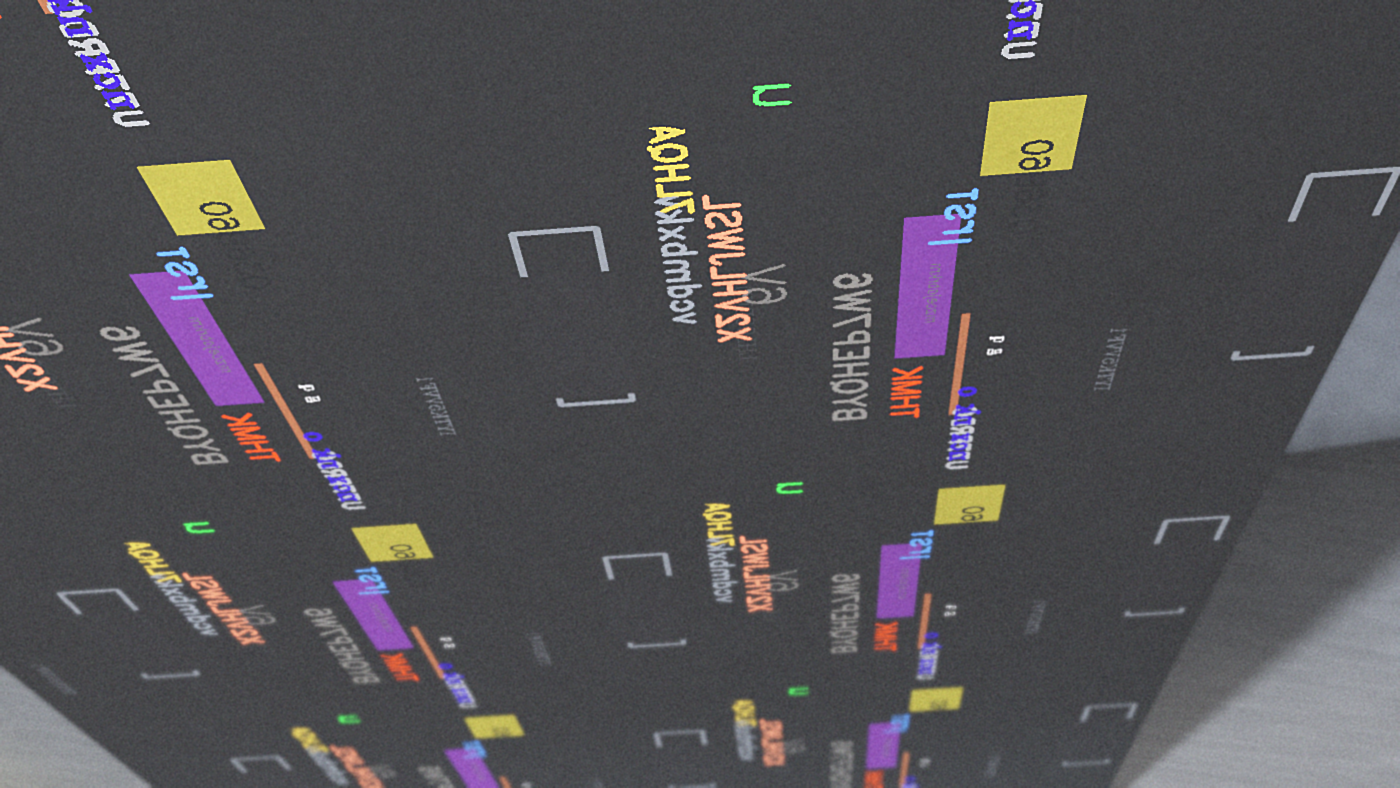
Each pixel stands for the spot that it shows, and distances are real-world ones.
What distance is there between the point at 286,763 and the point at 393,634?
2.62 inches

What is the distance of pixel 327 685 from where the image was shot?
0.262 meters

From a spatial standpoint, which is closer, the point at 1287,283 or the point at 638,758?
the point at 1287,283

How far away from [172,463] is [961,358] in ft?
0.308

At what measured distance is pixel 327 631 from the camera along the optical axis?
242 millimetres

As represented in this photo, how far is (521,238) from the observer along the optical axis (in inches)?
6.23

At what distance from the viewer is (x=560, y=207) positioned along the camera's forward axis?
15.4 cm

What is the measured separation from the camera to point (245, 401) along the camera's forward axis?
0.183 metres

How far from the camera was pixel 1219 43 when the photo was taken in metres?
0.138

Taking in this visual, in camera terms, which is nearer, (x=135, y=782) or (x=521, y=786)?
(x=521, y=786)

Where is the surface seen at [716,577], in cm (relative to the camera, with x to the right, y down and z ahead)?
(0.2, 2.6, 23.1)

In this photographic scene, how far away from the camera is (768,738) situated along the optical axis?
0.294 meters

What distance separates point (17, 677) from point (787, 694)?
12.3 centimetres

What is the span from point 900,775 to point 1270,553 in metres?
0.114

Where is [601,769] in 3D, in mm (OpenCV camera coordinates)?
(-18, 71, 306)

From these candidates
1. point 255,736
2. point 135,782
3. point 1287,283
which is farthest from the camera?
point 135,782

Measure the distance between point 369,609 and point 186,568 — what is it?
0.090 ft

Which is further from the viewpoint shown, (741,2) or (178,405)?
(178,405)

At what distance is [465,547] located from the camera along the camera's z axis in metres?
0.219

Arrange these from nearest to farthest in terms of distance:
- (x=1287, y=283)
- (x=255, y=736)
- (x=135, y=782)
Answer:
(x=1287, y=283) → (x=255, y=736) → (x=135, y=782)

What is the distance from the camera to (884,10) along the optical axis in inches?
5.23

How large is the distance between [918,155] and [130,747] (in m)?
0.198

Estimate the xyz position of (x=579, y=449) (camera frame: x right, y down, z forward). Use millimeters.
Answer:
(-14, 7, 196)
